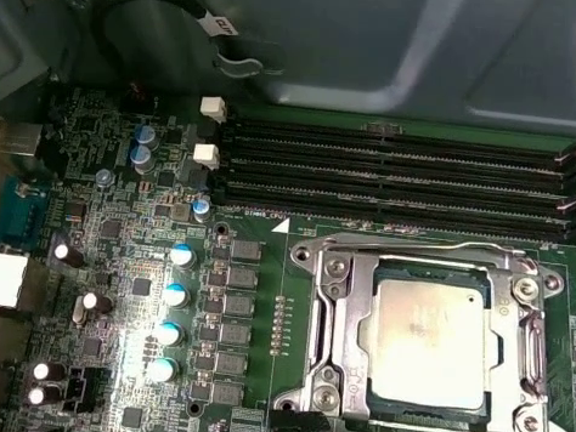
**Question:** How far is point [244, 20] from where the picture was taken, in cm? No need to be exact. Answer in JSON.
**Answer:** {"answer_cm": 16}

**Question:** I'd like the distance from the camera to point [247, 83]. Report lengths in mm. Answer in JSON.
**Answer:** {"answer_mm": 196}

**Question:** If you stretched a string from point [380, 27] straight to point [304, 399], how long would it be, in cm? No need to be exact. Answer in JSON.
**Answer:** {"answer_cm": 13}

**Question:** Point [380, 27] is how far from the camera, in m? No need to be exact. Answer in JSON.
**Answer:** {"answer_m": 0.16}

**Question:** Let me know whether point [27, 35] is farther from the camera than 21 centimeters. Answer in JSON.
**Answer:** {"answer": false}

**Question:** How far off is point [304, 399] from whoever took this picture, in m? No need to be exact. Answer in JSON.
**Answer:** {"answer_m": 0.16}

